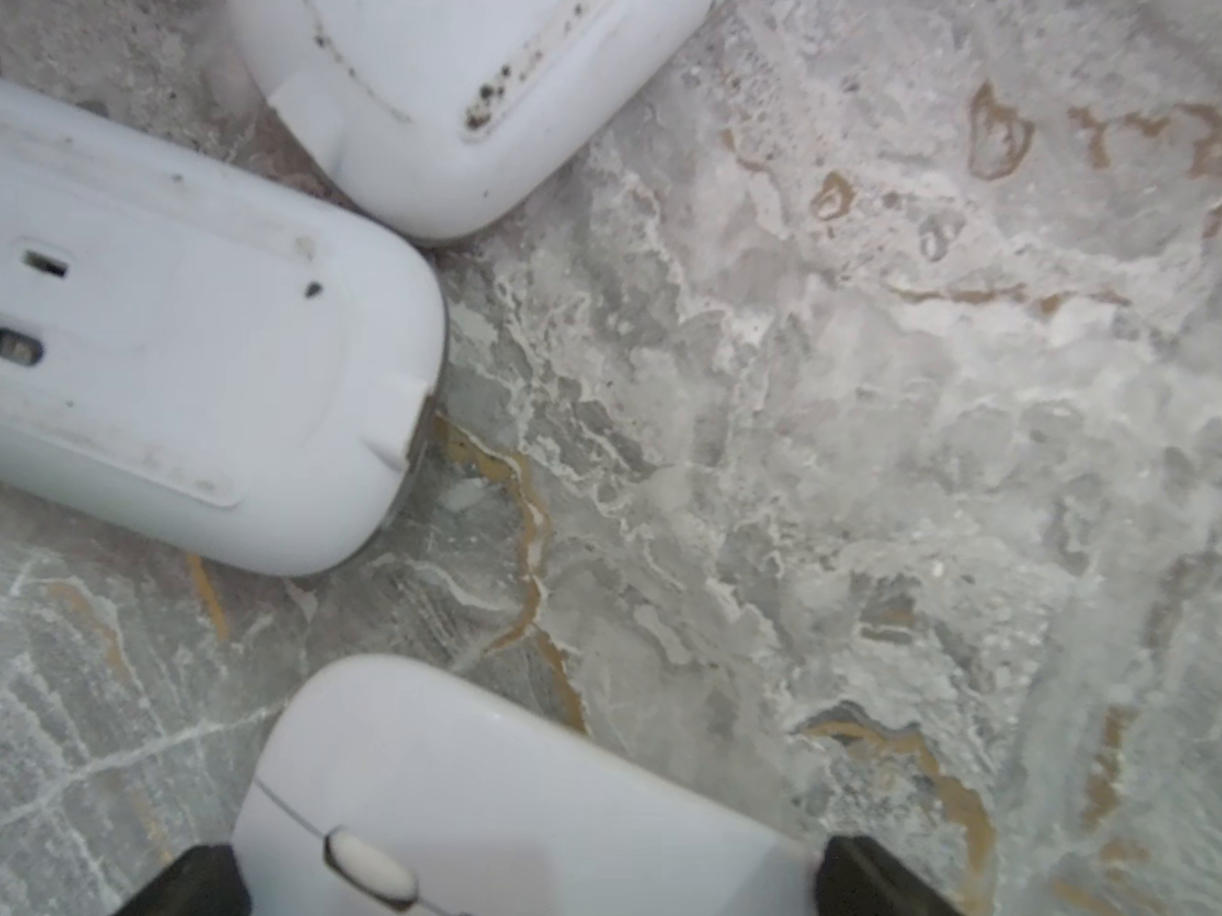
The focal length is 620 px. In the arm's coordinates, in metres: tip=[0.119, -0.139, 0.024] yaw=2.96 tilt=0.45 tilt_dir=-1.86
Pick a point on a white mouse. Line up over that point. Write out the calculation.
White mouse: pixel (51, 298)
Where the gripper would land: (530, 860)
Error right in the picture ≈ -0.067 m
Error up in the picture ≈ 0.079 m
Picture right, in the arm's axes = (cos(yaw), sin(yaw)) = (cos(2.96), sin(2.96)) = (-0.984, 0.181)
Picture up, in the arm's axes = (-sin(yaw), cos(yaw)) = (-0.181, -0.984)
Move = error right · picture right + error up · picture up = -0.067 · (-0.984, 0.181) + 0.079 · (-0.181, -0.984) = (0.052, -0.090) m
Goal = tip + move = (0.119, -0.139) + (0.052, -0.090) = (0.171, -0.229) m
Distance to move = √(0.052² + (-0.090)²) = 0.104 m
Lined up to begin with (within 0.02 m)? 0.104 ≥ 0.02, so no
